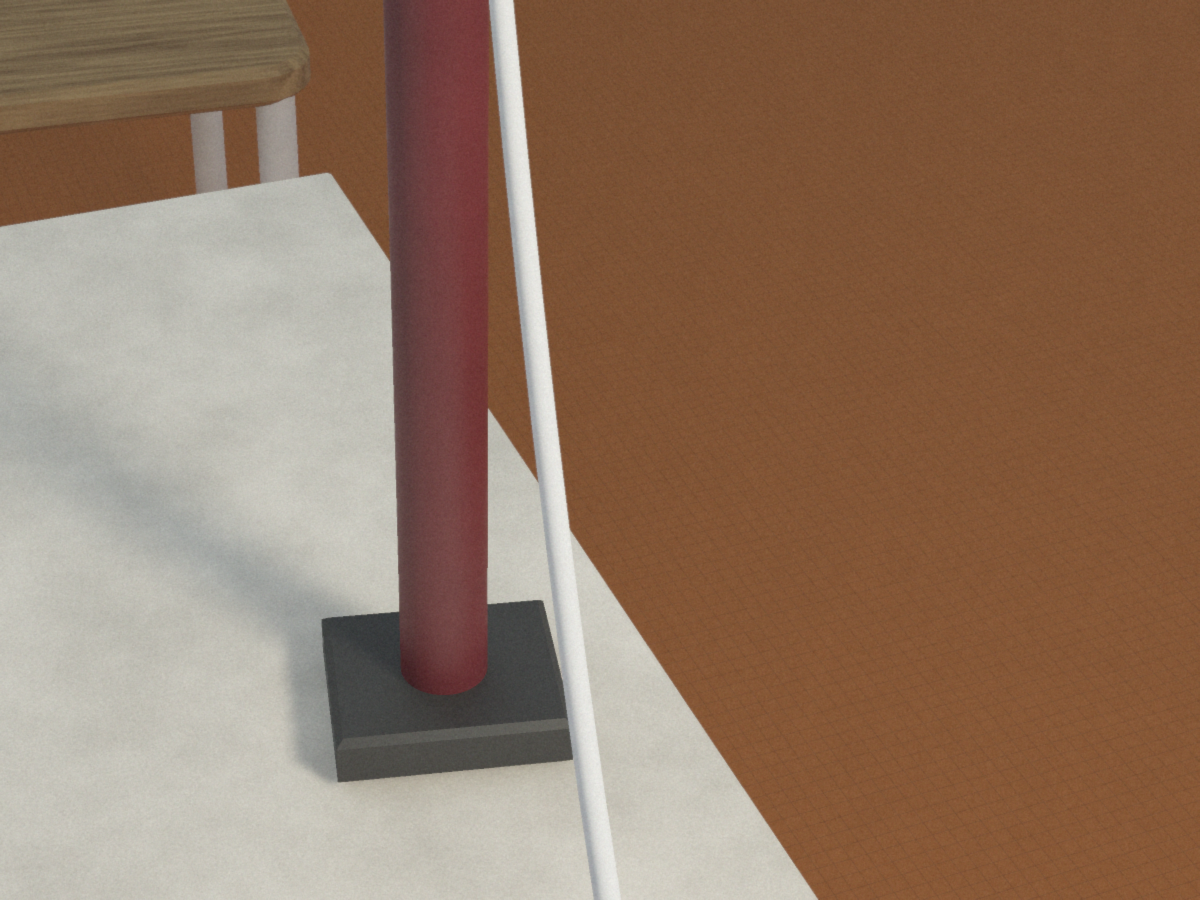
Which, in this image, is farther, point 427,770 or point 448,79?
point 427,770

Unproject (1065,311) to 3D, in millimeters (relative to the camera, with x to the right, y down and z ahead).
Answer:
(459, -136, 2237)

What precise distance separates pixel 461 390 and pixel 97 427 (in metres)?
0.22

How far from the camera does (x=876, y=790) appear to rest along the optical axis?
1.67 meters

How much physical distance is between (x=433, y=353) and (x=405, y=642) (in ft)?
0.30

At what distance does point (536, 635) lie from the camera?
2.010 feet

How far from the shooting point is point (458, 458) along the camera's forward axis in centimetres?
55.0

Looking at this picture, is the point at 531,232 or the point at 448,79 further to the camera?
the point at 448,79

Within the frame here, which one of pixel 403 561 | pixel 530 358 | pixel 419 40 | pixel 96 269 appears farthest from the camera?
pixel 96 269

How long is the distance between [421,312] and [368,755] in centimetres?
12.3

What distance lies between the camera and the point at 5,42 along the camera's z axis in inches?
63.15

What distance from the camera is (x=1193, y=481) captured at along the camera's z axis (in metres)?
2.00

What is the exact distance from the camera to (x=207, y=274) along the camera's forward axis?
2.601 feet

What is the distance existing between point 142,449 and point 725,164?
5.948 ft

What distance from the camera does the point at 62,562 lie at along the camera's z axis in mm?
657

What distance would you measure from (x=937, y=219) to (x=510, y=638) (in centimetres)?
183.5

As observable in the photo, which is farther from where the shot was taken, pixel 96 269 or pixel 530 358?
pixel 96 269

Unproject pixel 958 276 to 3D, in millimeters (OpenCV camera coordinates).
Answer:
(361, -175, 2287)

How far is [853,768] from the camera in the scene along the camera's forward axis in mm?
1688

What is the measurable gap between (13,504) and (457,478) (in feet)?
0.62

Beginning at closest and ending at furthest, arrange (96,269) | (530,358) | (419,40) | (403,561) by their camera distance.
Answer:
(530,358), (419,40), (403,561), (96,269)

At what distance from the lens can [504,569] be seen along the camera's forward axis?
66.1 centimetres

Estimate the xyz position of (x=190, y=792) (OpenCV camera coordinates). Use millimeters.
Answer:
(-105, 88, 581)
